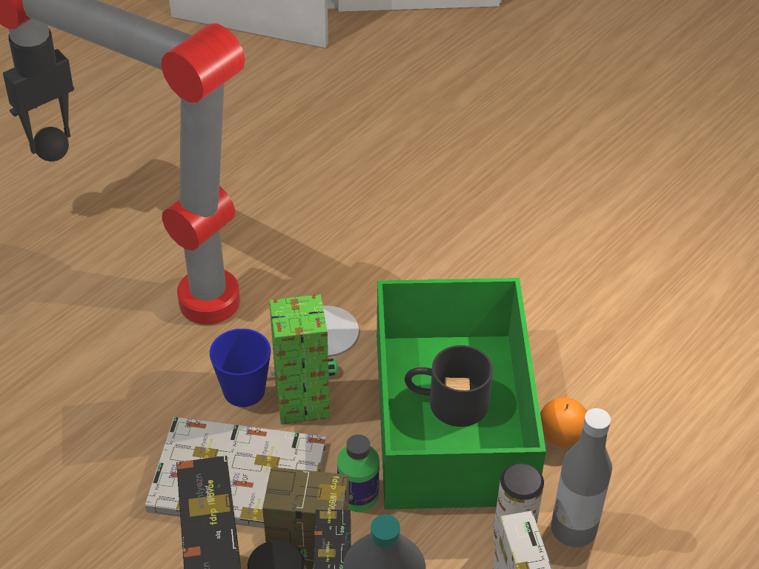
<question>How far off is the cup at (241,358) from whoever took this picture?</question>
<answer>roughly 1.82 meters</answer>
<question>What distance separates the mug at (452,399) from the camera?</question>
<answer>roughly 1.74 meters</answer>
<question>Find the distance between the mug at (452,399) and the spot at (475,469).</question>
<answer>roughly 0.14 meters</answer>
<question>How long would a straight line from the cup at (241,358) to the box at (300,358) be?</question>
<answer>roughly 0.16 meters</answer>
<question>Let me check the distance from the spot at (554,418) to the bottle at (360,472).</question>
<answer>roughly 0.28 meters</answer>
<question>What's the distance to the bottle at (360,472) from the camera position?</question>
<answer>roughly 1.62 meters</answer>
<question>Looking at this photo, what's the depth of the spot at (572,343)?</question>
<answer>roughly 1.89 meters</answer>
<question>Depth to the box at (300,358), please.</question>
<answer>roughly 1.68 meters</answer>
